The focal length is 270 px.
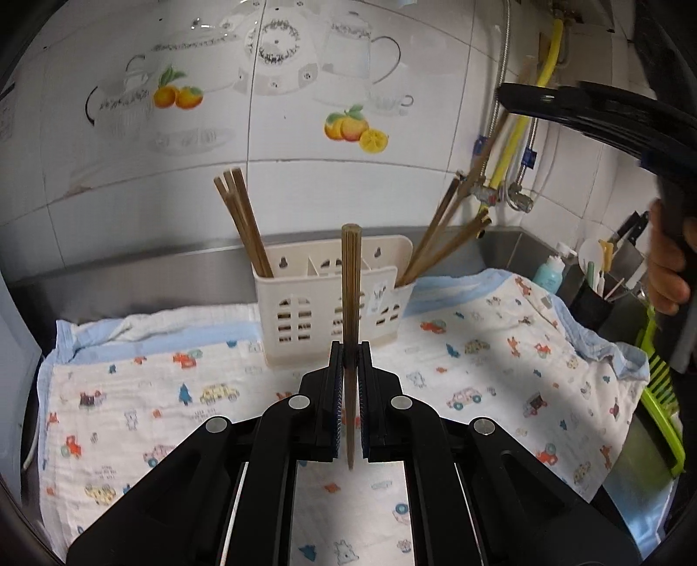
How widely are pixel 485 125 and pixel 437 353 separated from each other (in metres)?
0.419

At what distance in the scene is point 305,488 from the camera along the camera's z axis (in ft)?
0.668

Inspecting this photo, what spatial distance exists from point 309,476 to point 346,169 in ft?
1.271

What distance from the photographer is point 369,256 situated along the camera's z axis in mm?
348

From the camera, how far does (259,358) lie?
32.8cm

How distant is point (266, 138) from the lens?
29.3 cm

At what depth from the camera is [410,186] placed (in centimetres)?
42.1

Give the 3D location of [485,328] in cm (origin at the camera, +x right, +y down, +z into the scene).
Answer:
(24.0, 8.4, 43.2)

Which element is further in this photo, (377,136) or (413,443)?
(377,136)

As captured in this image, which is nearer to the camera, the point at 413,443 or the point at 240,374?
the point at 413,443

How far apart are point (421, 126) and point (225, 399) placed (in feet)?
1.541

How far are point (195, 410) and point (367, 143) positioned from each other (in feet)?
1.366

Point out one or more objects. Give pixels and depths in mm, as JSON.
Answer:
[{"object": "blue bottle", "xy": [549, 270], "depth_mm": 482}, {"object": "yellow hose", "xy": [511, 144], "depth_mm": 401}, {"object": "printed cloth", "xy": [151, 414], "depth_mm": 222}, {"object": "cream utensil holder", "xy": [304, 313], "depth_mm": 279}, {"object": "tiled wall", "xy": [304, 130], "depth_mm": 306}]

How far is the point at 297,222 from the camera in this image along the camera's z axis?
381 mm

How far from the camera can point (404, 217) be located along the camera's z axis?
0.454m

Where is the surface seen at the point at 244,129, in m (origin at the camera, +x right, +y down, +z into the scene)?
(-0.132, -0.188, 0.274)

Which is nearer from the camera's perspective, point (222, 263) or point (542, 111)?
point (542, 111)

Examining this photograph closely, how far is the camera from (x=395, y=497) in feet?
0.668
